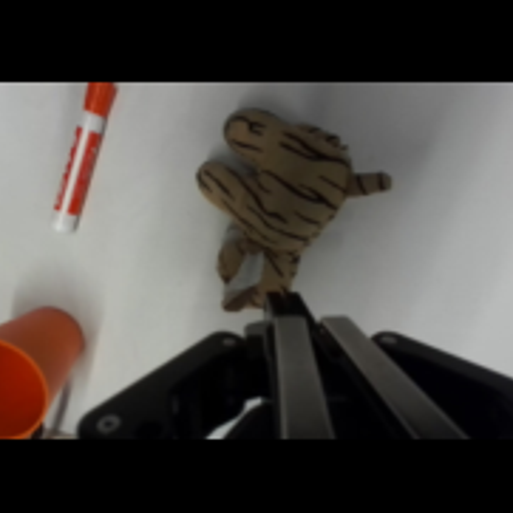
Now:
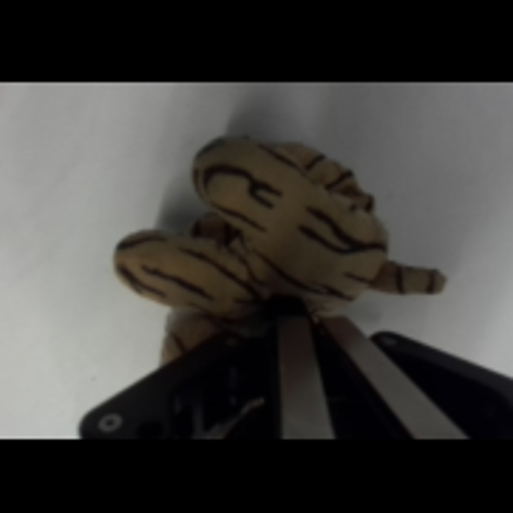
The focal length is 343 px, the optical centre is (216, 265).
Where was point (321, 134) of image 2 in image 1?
[326, 117]
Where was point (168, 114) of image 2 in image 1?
[227, 108]
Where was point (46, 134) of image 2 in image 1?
[150, 124]
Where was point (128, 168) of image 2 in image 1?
[202, 144]
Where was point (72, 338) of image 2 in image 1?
[166, 256]
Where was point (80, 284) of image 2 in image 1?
[172, 221]
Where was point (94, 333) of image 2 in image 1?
[181, 252]
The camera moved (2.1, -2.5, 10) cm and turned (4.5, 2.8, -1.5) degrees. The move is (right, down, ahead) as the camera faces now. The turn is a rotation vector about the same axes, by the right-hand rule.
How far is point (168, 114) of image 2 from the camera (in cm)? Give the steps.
Same point in image 1: (227, 108)
Lens distortion: small
Corrected for the turn = (227, 108) rotated by (-4.5, -2.8, 1.5) degrees = (214, 140)
Parallax in x = 214 - 168 = 46 px
Pixels from centre = 214 - 216 = -2 px
Depth = (focal length * move right - pixels from centre * move ahead) / parallax = (343 * 2.1 - (-2) * 10) / 46 = (720.3 - (-20)) / 46 = 740.3 / 46 = 16.1 cm
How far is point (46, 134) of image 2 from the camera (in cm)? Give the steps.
Same point in image 1: (150, 124)
Lens distortion: small
Corrected for the turn = (150, 124) rotated by (-4.5, -2.8, 1.5) degrees = (138, 151)
Parallax in x = 138 - 46 = 92 px
Pixels from centre = 138 - 216 = -78 px
Depth = (focal length * move right - pixels from centre * move ahead) / parallax = (343 * 2.1 - (-78) * 10) / 92 = (720.3 - (-780)) / 92 = 1500.3 / 92 = 16.3 cm
